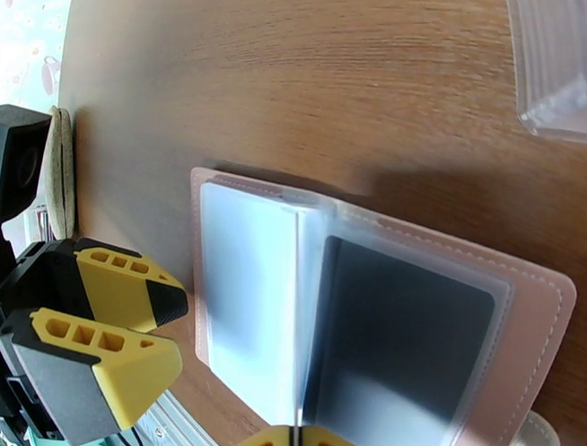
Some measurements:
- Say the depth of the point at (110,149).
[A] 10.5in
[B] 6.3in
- A
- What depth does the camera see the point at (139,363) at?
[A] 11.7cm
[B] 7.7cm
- A
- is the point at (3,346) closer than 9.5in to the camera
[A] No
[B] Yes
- B
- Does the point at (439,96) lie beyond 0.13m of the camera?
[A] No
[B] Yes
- A
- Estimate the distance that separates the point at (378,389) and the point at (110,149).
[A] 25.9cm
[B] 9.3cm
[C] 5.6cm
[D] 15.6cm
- A
